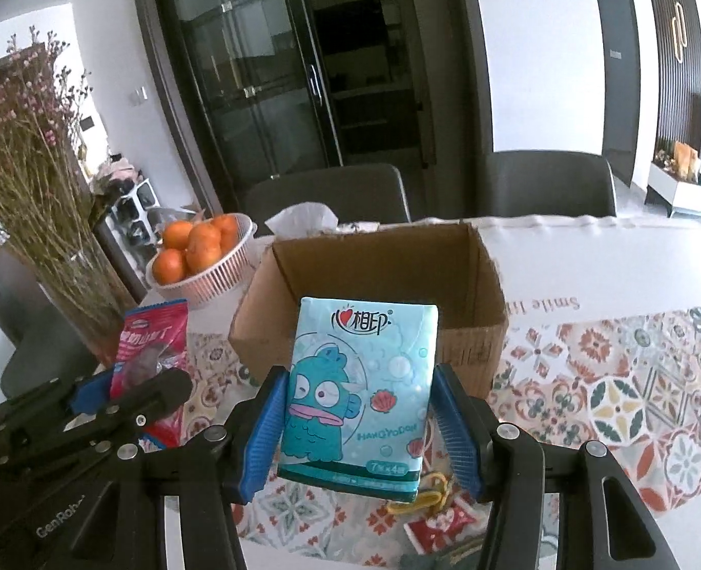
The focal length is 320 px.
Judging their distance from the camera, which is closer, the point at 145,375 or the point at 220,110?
the point at 145,375

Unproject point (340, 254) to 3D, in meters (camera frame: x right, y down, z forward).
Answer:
(-0.011, -0.035, 0.360)

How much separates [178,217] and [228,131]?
0.549 metres

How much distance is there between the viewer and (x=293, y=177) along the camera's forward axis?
675 mm

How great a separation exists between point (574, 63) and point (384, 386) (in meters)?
1.575

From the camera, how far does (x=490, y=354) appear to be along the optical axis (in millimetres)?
228

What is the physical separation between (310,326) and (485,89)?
138.4 cm

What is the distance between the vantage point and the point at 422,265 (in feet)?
1.169

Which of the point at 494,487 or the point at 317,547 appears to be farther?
the point at 317,547

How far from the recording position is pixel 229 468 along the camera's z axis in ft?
0.217

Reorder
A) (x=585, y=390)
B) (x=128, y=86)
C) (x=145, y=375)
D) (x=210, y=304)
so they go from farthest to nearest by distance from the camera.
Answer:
(x=128, y=86), (x=210, y=304), (x=585, y=390), (x=145, y=375)

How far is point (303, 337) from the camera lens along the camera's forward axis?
113mm

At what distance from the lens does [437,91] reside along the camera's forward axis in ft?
4.259

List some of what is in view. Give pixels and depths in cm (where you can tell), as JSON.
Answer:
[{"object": "box", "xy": [478, 265], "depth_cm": 30.8}, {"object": "teal tissue pack", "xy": [360, 378], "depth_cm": 10.3}, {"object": "patterned mat", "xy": [662, 398]}]

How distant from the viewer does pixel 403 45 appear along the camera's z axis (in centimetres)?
123.1

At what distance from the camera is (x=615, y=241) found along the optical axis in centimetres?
46.0

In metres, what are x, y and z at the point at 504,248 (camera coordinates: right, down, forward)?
(0.275, -0.066, 0.515)

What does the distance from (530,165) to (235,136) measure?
1.457 m
